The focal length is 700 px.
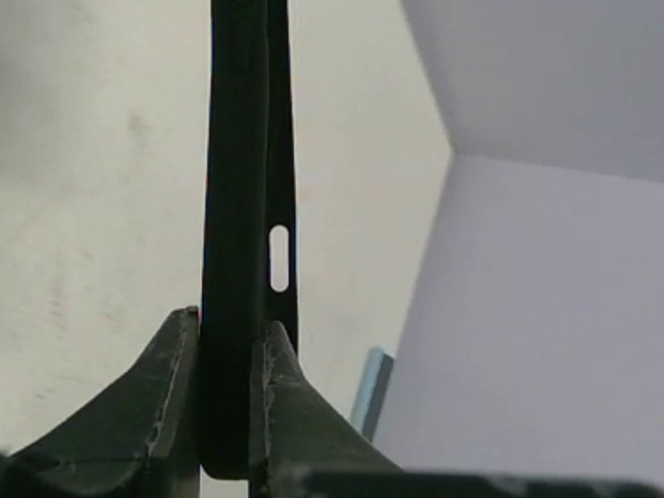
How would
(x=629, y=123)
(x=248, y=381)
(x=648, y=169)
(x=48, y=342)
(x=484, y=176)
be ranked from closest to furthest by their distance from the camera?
(x=248, y=381) < (x=48, y=342) < (x=629, y=123) < (x=648, y=169) < (x=484, y=176)

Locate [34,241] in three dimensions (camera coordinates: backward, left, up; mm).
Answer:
(-283, 126, 3)

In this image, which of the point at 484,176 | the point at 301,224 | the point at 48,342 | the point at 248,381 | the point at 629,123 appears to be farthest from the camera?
the point at 484,176

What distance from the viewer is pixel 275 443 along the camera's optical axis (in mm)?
82

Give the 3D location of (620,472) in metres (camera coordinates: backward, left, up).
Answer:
(-0.841, -0.332, -0.259)

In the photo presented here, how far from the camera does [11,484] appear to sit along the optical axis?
3.2 cm

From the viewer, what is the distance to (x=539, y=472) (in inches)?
33.78

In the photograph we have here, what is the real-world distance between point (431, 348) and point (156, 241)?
24.26 inches

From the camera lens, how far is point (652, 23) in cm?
59.4

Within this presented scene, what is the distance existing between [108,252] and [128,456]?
0.27m

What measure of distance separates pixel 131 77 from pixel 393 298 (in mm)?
554

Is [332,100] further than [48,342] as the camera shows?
Yes

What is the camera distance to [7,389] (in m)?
0.29

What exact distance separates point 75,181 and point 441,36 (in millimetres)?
491

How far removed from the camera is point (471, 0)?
24.85 inches

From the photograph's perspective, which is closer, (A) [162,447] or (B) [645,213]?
(A) [162,447]

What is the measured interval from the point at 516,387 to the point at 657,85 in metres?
0.39

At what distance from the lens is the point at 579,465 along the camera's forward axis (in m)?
0.85

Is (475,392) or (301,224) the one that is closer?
(301,224)

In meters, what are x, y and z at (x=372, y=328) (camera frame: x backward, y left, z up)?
(-0.777, -0.043, -0.088)

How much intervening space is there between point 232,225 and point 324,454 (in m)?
0.06

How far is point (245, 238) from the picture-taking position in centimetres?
12.5

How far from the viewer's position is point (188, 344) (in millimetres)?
121
